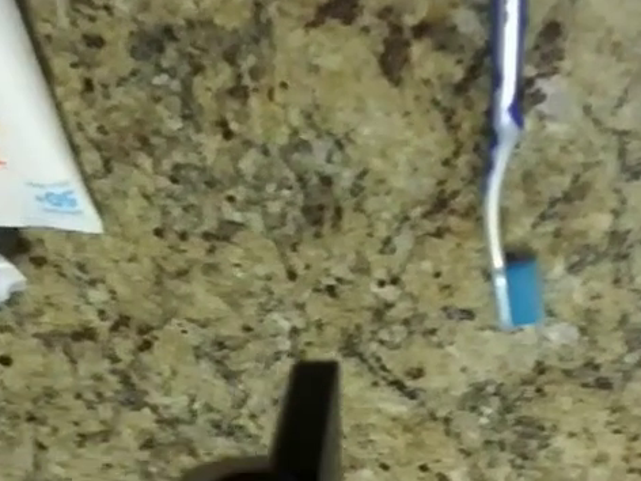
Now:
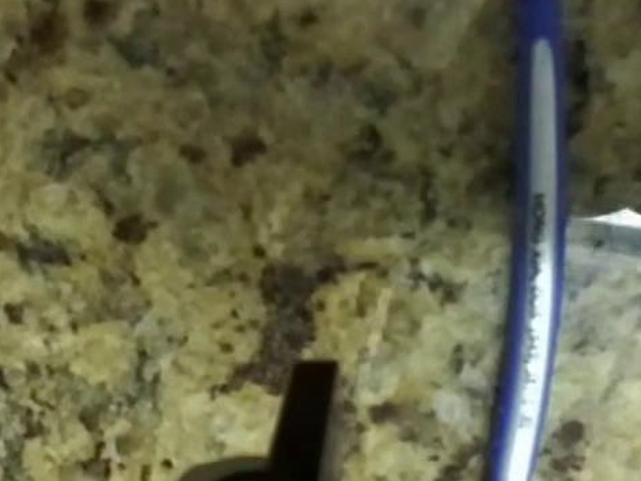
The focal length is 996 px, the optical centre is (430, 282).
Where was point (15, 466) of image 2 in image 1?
[188, 97]
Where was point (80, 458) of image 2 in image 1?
[228, 87]
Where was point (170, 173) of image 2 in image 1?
out of view
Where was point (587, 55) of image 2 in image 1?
out of view
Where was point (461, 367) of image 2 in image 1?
out of view
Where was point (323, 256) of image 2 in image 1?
out of view
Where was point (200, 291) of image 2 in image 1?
out of view
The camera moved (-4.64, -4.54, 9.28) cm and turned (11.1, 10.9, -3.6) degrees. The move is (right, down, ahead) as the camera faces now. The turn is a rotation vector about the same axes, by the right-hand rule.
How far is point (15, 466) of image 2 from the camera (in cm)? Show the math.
Match in image 1: (188, 97)
Lens distortion: small
Without the rotation = (188, 97) rotated by (-11.1, -10.9, 3.6) degrees = (-12, 265)
Parallax in y = 265 - 466 = -201 px
Pixels from centre = 265 - 282 = -17 px
Depth = (focal length * move down - pixels from centre * move ahead) / parallax = (996 * (-4.54) - (-17) * 9.28) / (-201) = (-4521.84 - (-157.76)) / (-201) = -4364.08 / (-201) = 21.7 cm
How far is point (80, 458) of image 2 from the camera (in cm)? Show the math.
Match in image 1: (228, 87)
Lens distortion: small
Without the rotation = (228, 87) rotated by (-11.1, -10.9, 3.6) degrees = (34, 259)
Parallax in y = 259 - 458 = -199 px
Pixels from centre = 259 - 282 = -23 px
Depth = (focal length * move down - pixels from centre * move ahead) / parallax = (996 * (-4.54) - (-23) * 9.28) / (-199) = (-4521.84 - (-213.44)) / (-199) = -4308.4 / (-199) = 21.7 cm
